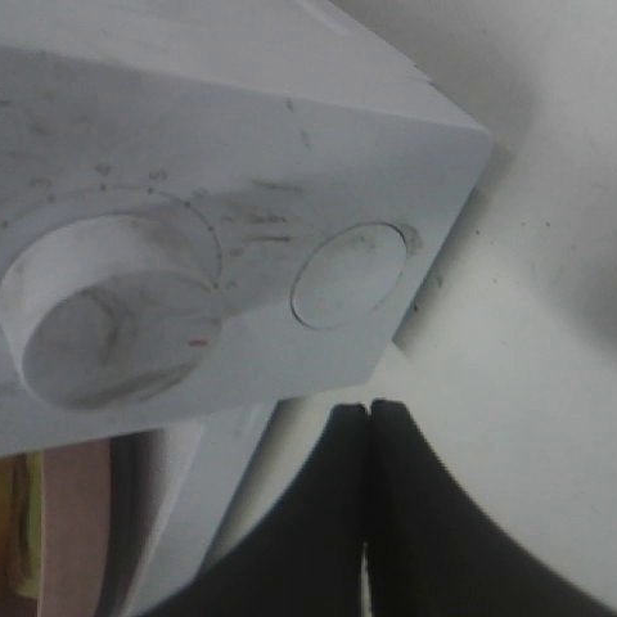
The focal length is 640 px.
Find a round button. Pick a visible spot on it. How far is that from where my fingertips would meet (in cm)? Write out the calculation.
Where the fingertips would meet: at (366, 452), depth ≈ 12.0 cm
Round button: at (346, 279), depth ≈ 16.7 cm
Ahead = object depth - fingertip depth = 16.7 - 12.0 = 4.7 cm
Right of the fingertips ≈ -0.5 cm
Down from the fingertips ≈ -3.3 cm
Total distance = √(ahead² + right² + down²) = √(4.7² + (-0.5)² + (-3.3)²) = 5.8 cm
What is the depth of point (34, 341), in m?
0.108
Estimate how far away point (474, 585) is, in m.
0.064
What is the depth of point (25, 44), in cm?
9.4
